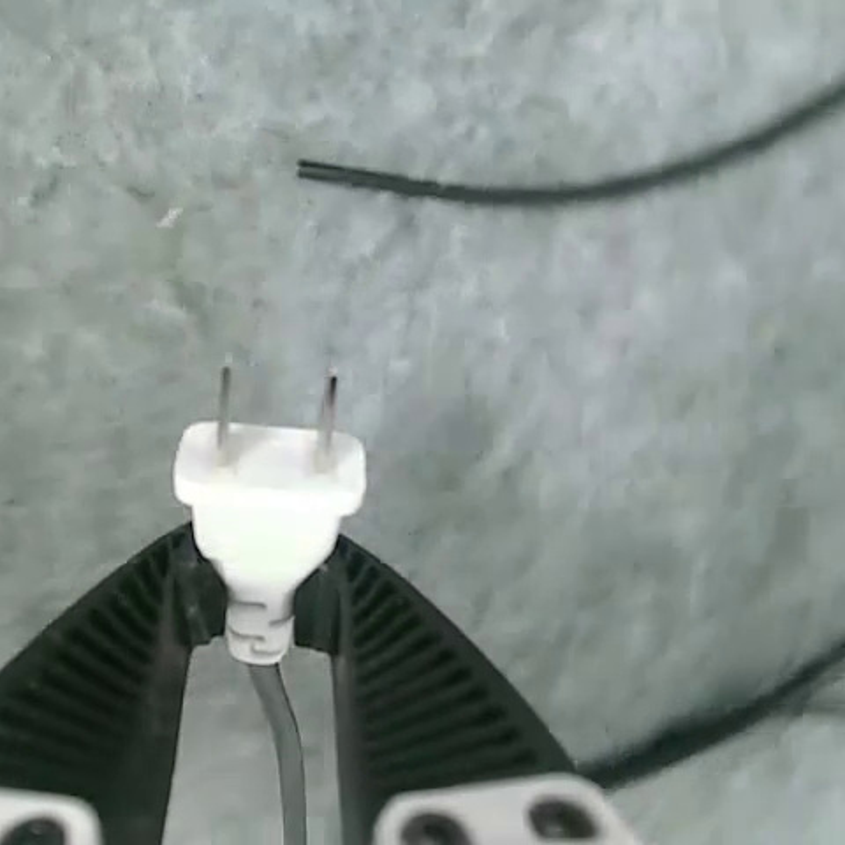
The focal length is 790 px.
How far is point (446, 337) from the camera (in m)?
0.168
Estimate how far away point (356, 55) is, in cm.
14.6
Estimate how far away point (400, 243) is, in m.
0.160
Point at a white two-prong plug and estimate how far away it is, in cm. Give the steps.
Position in the image: (270, 492)
Opposite edges: (175, 462), (334, 541)
Span in pixels = √((334 - 175)² + (541 - 462)²) = 178 px
Physical span ≈ 2.4 cm
Distance = focal length × physical span / span in pixels = 790 × 2.4 / 178 = 10.7 cm
